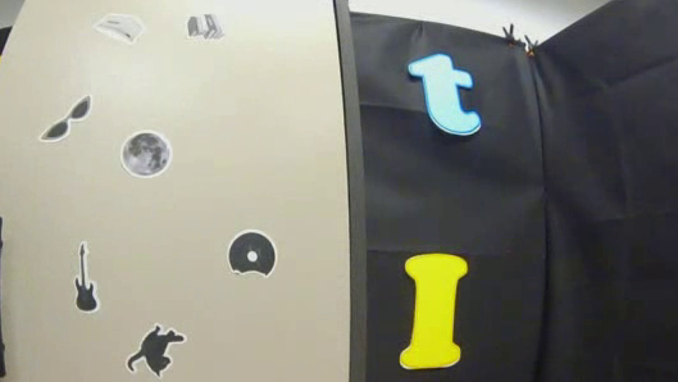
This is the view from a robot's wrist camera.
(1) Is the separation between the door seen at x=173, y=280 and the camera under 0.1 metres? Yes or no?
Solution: no
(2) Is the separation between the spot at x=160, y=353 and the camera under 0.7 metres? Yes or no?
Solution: yes
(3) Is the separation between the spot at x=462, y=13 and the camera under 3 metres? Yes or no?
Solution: yes
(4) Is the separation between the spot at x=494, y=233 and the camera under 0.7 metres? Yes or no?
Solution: no
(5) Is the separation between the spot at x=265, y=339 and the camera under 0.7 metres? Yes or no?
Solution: yes
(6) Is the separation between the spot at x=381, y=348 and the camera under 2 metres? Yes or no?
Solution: yes
